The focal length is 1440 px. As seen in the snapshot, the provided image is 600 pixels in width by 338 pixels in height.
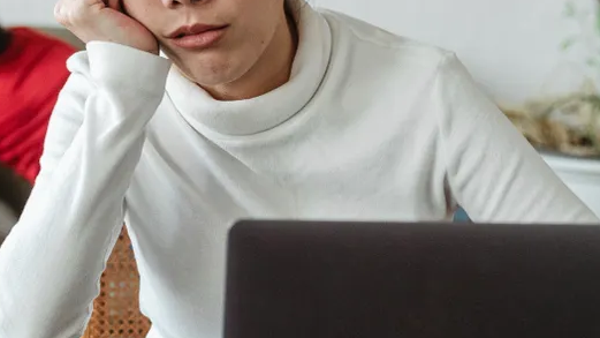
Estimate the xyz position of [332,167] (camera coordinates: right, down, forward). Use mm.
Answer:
(31, -1, 1421)

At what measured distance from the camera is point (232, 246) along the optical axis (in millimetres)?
877

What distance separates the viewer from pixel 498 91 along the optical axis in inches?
135

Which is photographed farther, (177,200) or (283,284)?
(177,200)

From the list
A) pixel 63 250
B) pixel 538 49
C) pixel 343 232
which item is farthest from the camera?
pixel 538 49

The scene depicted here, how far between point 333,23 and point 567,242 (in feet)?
2.09

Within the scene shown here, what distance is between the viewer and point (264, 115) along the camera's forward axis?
141cm

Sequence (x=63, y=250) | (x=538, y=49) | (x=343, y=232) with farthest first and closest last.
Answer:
1. (x=538, y=49)
2. (x=63, y=250)
3. (x=343, y=232)

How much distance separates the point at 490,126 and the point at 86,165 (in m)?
0.39

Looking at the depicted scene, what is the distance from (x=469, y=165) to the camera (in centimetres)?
140

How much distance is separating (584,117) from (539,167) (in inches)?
69.6

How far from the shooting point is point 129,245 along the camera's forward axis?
1561mm

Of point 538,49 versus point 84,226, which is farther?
point 538,49

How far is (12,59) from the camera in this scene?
8.95 feet

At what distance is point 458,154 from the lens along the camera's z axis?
4.60ft

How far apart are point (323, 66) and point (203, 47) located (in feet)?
0.44

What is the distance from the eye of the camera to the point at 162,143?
4.75 feet

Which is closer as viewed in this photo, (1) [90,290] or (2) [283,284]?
(2) [283,284]

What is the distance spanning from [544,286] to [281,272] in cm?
16

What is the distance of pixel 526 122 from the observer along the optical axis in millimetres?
3097

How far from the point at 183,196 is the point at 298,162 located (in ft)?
0.39

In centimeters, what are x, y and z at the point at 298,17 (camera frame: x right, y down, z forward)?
(0, -15, 148)

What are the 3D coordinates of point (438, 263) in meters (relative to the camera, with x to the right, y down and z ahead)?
(0.08, 0.06, 0.89)
